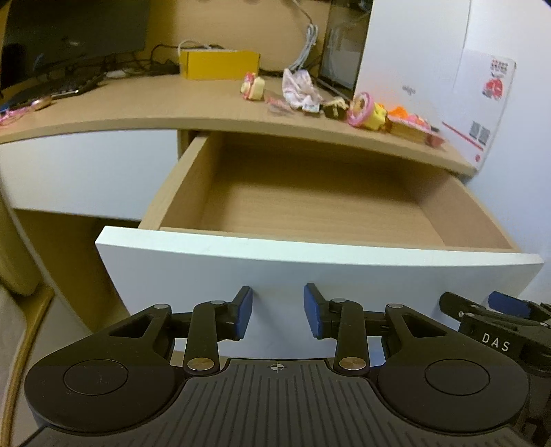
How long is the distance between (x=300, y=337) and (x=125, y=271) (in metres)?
0.13

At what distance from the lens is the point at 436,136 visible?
0.33 metres

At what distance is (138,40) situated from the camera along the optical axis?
0.49m

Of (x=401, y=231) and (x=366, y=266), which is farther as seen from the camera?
(x=401, y=231)

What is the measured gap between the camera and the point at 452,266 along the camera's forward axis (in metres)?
0.14

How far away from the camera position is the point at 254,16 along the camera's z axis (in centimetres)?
57.9

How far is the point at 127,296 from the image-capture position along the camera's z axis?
0.15 metres

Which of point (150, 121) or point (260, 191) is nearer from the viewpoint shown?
point (150, 121)

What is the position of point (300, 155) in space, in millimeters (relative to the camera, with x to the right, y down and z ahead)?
(51, -147, 504)

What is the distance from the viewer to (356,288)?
14.6 centimetres

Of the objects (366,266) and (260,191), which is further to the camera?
(260,191)

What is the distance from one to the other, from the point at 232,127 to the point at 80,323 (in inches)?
31.56

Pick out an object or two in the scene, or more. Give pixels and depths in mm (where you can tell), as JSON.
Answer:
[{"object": "dark monitor", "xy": [69, 31]}, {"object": "yellow box", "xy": [220, 69], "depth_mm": 533}, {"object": "wooden drawer", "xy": [310, 206], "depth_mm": 371}]

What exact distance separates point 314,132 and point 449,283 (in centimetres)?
22.9

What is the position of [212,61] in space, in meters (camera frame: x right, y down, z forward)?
(-0.149, -0.404, 0.512)

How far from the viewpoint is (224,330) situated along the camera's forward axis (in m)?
0.09

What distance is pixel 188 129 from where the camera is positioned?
0.945ft

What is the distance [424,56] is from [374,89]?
128 mm
